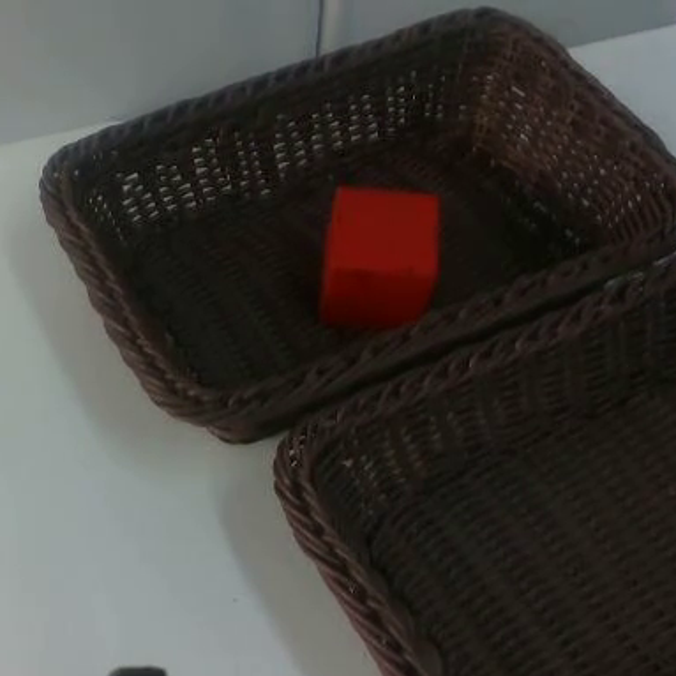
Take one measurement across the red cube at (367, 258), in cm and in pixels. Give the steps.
True size ~ 5.2 cm
Opposite edges: (324, 254), (437, 265)
Size in pixels = sqrt((437 - 324)**2 + (265 - 254)**2) = 114 px
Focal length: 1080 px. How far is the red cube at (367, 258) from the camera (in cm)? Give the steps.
Distance = focal length * true size / size in pixels = 1080 * 5.2 / 114 = 49.3 cm
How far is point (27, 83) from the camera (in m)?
0.627
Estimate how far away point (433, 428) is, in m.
0.488
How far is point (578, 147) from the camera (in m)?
0.573
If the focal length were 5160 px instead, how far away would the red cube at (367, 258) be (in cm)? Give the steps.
Distance = focal length * true size / size in pixels = 5160 * 5.2 / 114 = 235.4 cm
